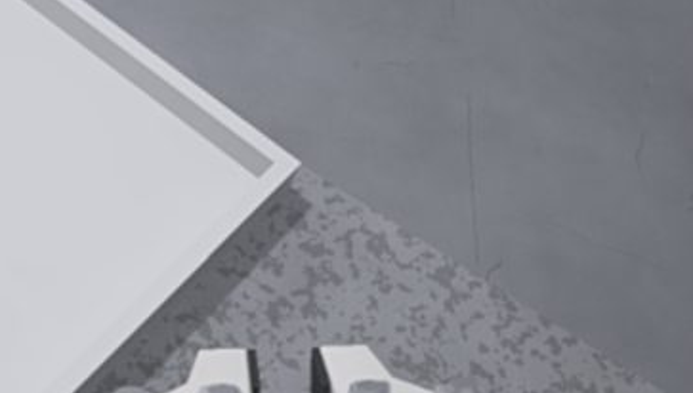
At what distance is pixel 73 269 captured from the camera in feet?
0.759

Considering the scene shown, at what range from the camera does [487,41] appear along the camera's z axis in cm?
34.4

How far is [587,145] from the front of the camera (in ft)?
1.077

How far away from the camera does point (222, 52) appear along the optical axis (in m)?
0.300

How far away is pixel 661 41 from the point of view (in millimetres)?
375

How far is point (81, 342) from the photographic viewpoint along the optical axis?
220mm

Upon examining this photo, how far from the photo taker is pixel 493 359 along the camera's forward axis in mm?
262

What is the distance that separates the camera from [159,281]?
0.225 meters
